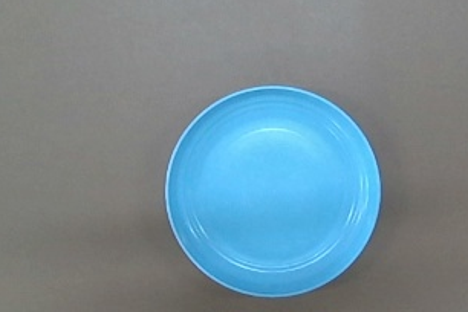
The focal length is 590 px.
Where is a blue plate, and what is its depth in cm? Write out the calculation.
Position in the image: (273, 176)
Edges: (165, 191), (380, 191)
Apparent size = 380 - 165 = 215 px
Actual size: about 19.7 cm
Distance from the camera = focal length * actual size / apparent size = 590 * 19.7 / 215 = 54.1 cm
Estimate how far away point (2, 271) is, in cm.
57.5
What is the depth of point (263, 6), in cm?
54.5
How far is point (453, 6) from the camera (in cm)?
54.7
